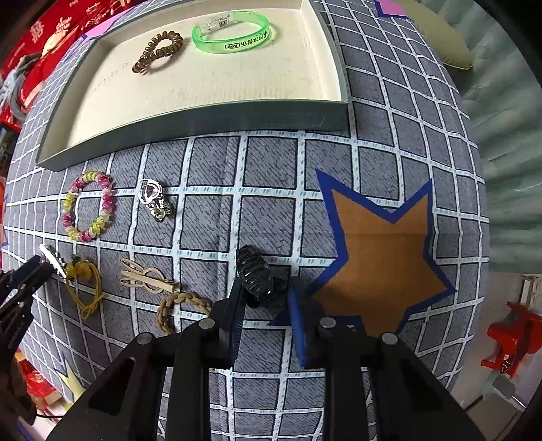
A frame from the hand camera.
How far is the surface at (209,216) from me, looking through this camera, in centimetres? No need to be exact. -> Somewhere near 13 centimetres.
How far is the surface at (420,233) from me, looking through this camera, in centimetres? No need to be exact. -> Somewhere near 13 centimetres.
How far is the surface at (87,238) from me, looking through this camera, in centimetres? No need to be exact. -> Somewhere near 13 centimetres.
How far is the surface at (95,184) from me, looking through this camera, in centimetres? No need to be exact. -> Somewhere near 14 centimetres.
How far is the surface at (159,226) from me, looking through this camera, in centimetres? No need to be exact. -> Somewhere near 13 centimetres.
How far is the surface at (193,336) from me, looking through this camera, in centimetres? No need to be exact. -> Somewhere near 7 centimetres.
